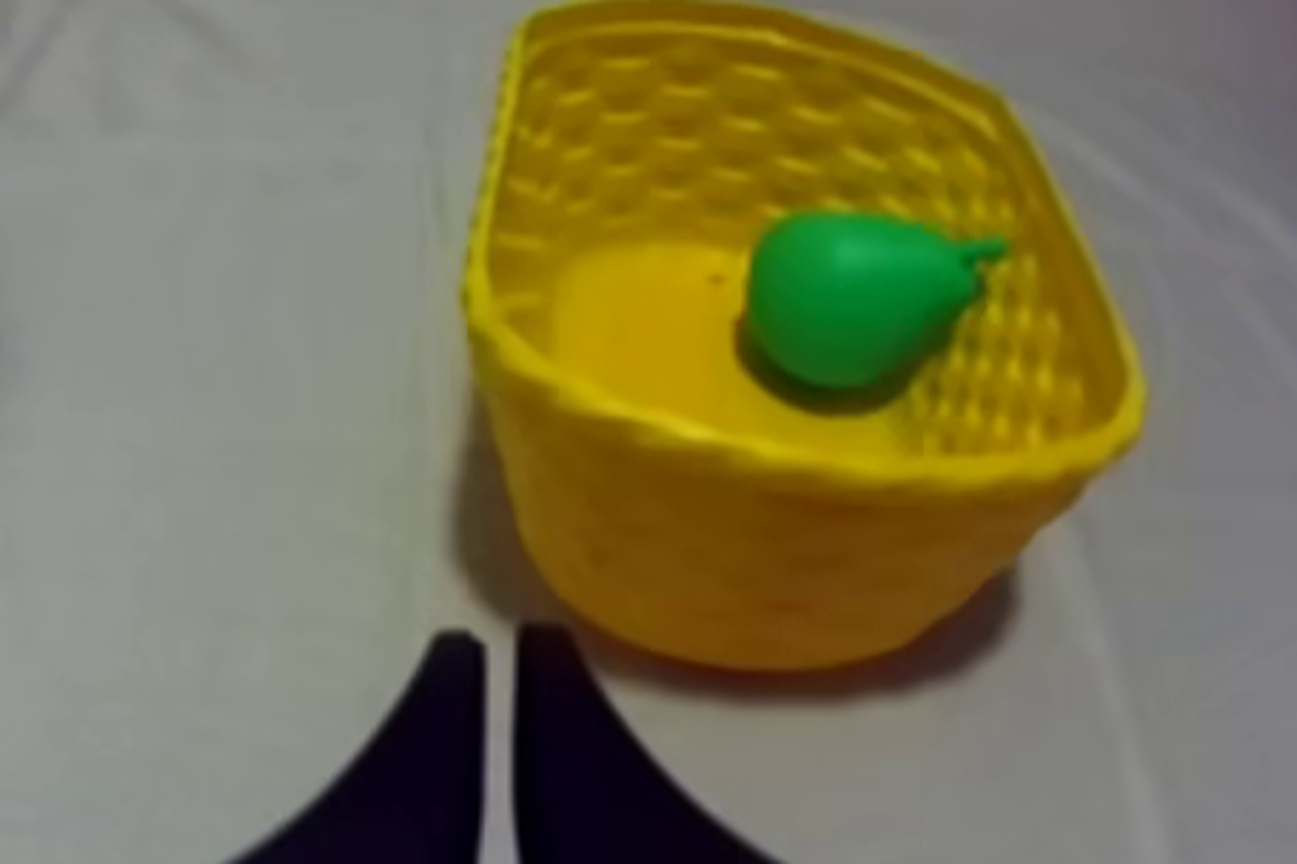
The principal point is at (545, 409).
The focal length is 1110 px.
quick one: x, y, z of the pear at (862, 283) from the camera in m? axes x right, y forward, z up. Answer: (0.105, 0.356, 0.042)
